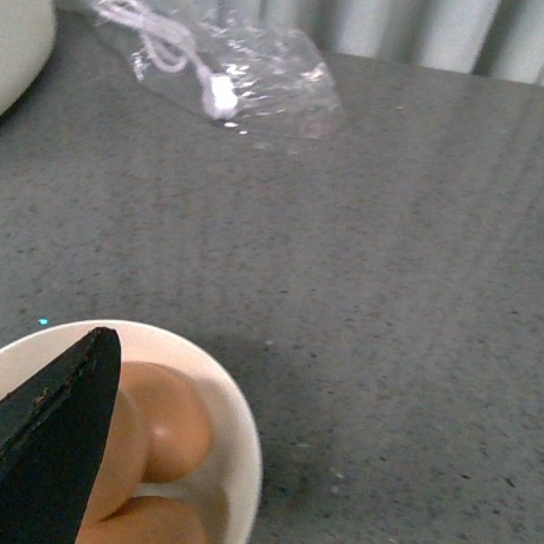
<question>side-to-side offset of the smooth brown egg seen at (169, 403) from fingertips</question>
<answer>Left 5 cm.</answer>
<question>Compute the distance along the gripper's forward axis from the finger tips to the white bowl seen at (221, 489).</question>
<answer>5 cm.</answer>
<question>What lateral offset do the fingertips have to make up to be aligned with the white bowl?</question>
<answer>Left 3 cm.</answer>
